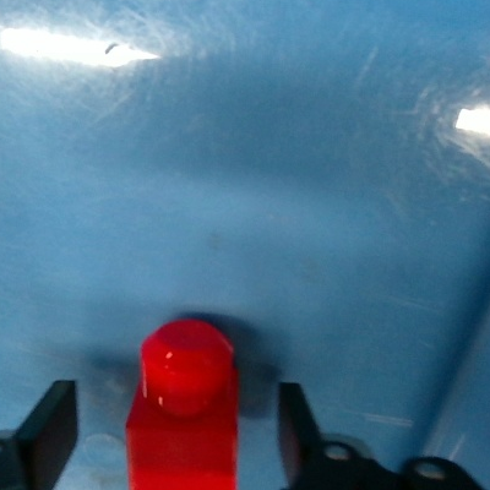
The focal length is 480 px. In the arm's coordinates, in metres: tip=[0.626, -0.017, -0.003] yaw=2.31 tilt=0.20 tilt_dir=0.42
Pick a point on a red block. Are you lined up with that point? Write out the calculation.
Red block: pixel (181, 425)
Going straight down, the gripper lands at: (176, 421)
Error right in the picture ≈ 0.005 m
Error up in the picture ≈ 0.019 m
Picture right, in the arm's axes = (cos(yaw), sin(yaw)) = (cos(2.31), sin(2.31)) = (-0.674, 0.739)
Picture up, in the arm's axes = (-sin(yaw), cos(yaw)) = (-0.739, -0.674)
Move = error right · picture right + error up · picture up = 0.005 · (-0.674, 0.739) + 0.019 · (-0.739, -0.674) = (-0.017, -0.009) m
New position = tip + move = (0.626, -0.017) + (-0.017, -0.009) = (0.609, -0.026) m
Length of the move = √((-0.017)² + (-0.009)²) = 0.019 m
Lined up (within 0.02 m)? 0.019 < 0.02, so yes
